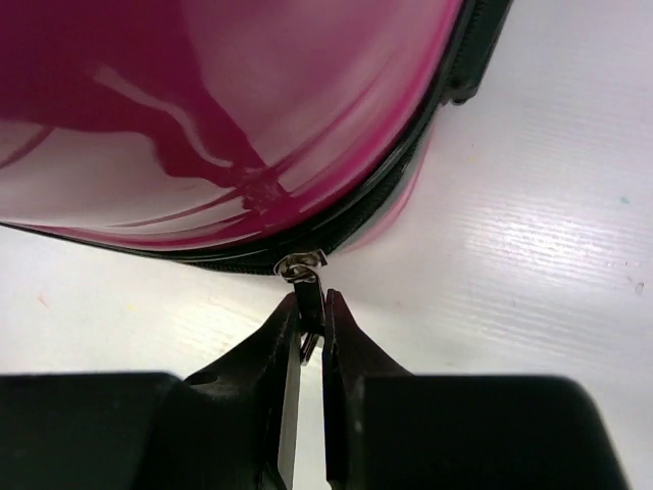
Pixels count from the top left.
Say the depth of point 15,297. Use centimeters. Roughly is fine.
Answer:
30 centimeters
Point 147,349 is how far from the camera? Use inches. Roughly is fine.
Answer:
11 inches
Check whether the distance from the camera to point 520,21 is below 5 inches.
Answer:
nope
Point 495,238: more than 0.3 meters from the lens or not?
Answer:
nope
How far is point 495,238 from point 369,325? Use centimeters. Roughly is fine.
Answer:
9 centimeters
